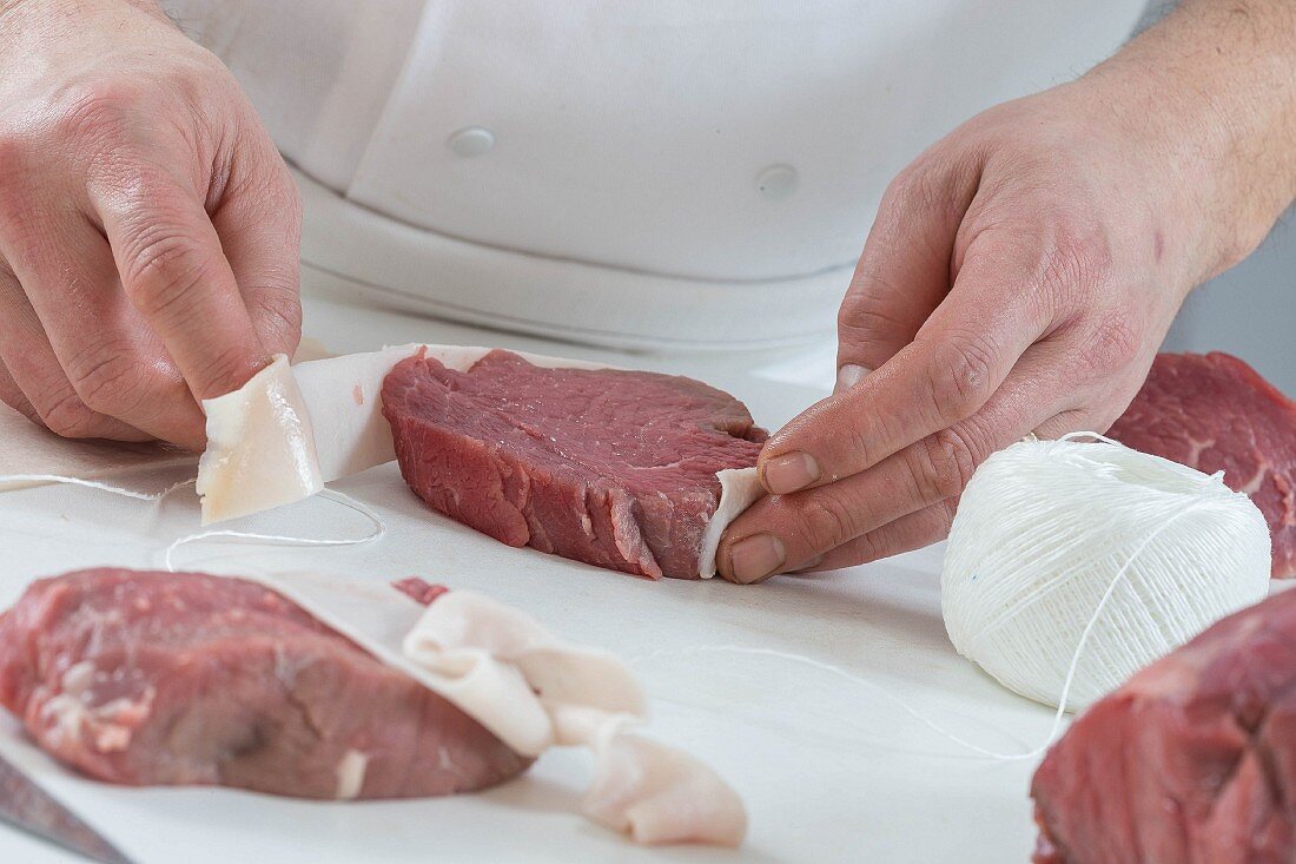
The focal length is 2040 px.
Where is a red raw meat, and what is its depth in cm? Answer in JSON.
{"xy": [569, 456], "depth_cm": 58.2}
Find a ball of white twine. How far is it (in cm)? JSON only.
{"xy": [1093, 564], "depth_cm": 48.8}
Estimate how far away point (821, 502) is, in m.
0.57
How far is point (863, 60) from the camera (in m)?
0.73
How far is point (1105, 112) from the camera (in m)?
0.64
